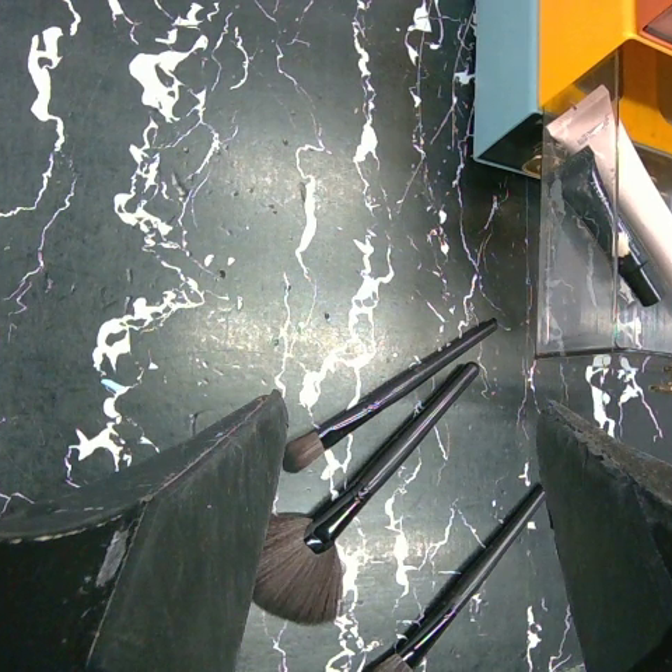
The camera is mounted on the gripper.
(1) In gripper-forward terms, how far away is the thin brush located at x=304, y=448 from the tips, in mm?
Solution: ~68 mm
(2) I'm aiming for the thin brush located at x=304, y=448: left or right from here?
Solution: Left
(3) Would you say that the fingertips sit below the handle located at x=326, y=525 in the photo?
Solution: No
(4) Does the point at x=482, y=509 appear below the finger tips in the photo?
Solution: Yes
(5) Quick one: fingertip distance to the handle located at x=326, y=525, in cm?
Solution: ~18.1 cm
